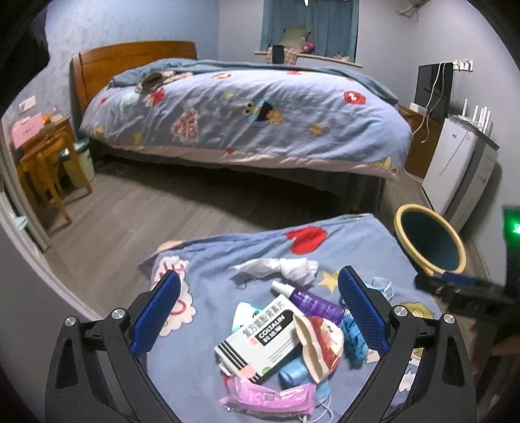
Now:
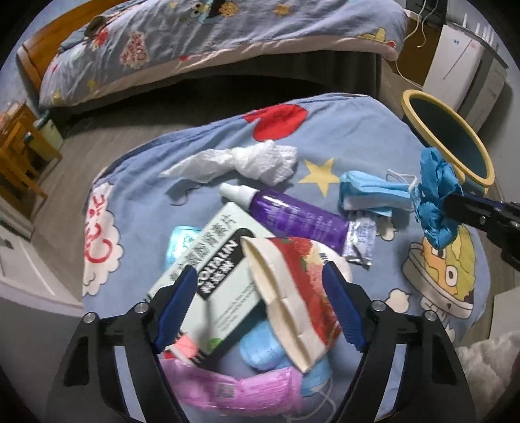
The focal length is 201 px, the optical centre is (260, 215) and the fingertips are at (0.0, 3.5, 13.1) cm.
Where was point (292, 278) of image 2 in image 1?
[315, 335]
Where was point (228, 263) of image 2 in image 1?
[279, 326]
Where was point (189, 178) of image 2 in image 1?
[249, 273]
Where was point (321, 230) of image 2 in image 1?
[328, 313]
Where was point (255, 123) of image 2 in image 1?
[293, 240]
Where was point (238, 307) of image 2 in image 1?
[282, 350]
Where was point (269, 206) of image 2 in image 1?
[302, 298]
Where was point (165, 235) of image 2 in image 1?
[231, 306]
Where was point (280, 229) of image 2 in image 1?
[306, 311]
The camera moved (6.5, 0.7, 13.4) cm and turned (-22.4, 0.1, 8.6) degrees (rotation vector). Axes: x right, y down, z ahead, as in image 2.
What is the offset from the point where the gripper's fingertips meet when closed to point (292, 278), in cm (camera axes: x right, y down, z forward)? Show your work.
In image 1: (315, 335)
Lens distortion: too large to triangulate
Depth ~ 12.0 cm
Right of the camera ~ 2.0 cm
Down from the camera ~ 4.0 cm
From the fingertips = (right, down, depth) - fingertips = (2.0, 4.0, 12.0) - (0.0, 3.5, 13.1) = (2.0, 0.5, -1.1) cm
Between the fingers? maybe
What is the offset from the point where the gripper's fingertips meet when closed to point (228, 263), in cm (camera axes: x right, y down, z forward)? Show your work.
In image 1: (279, 326)
Lens distortion: too large to triangulate
Depth ~ 14.8 cm
Right of the camera = (x - centre x) * depth / focal length = (228 - 260) * 14.8 / 201 = -2.4 cm
Down from the camera = (y - centre y) * depth / focal length = (263 - 215) * 14.8 / 201 = 3.5 cm
From the fingertips = (right, down, depth) - fingertips = (-2.4, 3.5, 14.8) - (0.0, 3.5, 13.1) = (-2.4, 0.0, 1.7) cm
Between the fingers? no
